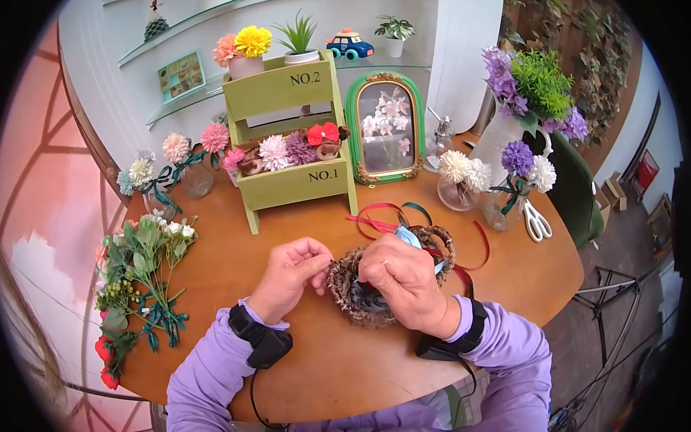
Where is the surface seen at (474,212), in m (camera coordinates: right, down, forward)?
(0.281, -0.009, 0.438)

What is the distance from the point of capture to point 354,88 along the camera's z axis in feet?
1.295

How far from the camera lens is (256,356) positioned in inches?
9.14

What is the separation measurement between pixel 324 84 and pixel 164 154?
14.55 inches

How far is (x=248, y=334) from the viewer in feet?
0.792

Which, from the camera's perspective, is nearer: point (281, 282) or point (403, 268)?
point (403, 268)

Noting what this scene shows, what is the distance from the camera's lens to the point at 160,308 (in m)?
0.318

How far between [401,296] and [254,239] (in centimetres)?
32.6

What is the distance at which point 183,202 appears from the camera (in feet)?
1.649

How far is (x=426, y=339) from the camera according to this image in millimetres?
263

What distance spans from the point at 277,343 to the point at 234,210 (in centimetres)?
35.0

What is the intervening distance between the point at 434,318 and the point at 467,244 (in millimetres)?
248

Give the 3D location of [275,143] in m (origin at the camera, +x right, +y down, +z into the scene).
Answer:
(-0.113, -0.117, 0.343)

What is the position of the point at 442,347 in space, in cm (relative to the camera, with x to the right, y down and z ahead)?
(13.2, 17.6, 24.9)

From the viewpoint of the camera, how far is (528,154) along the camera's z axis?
288mm

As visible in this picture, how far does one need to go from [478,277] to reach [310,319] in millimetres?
310

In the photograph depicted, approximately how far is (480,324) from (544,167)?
0.282 metres

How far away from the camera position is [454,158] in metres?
0.380

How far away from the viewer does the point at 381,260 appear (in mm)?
212
